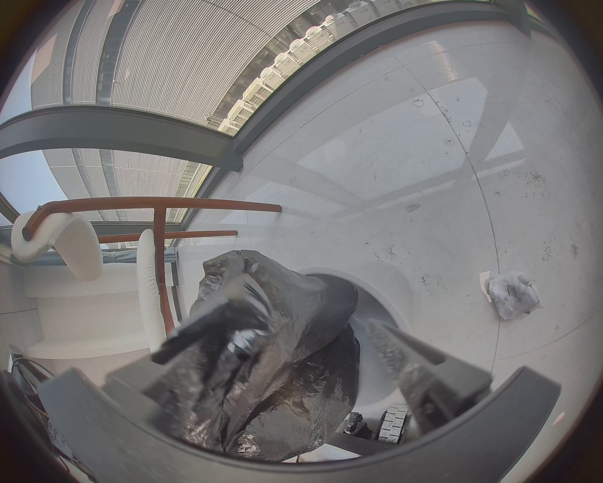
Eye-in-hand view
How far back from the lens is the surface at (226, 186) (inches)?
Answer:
35.2 in
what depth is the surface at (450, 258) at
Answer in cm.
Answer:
26.6 cm
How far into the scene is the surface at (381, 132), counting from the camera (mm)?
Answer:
347 mm
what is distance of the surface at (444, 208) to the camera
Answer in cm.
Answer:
27.3 cm
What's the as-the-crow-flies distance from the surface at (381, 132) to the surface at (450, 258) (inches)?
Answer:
13.5 in
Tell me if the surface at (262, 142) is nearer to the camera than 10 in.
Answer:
no
